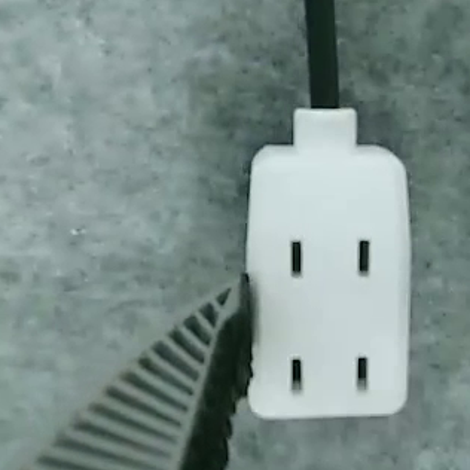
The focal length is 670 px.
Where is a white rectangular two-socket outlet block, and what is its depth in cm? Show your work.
Position in the image: (329, 265)
Edges: (327, 109), (327, 417)
Apparent size = 417 - 109 = 308 px
True size ≈ 5.6 cm
Distance = focal length × true size / apparent size = 670 × 5.6 / 308 = 12.2 cm
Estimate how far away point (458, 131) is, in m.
0.141
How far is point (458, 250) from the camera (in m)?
0.145
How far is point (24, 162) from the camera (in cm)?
12.9
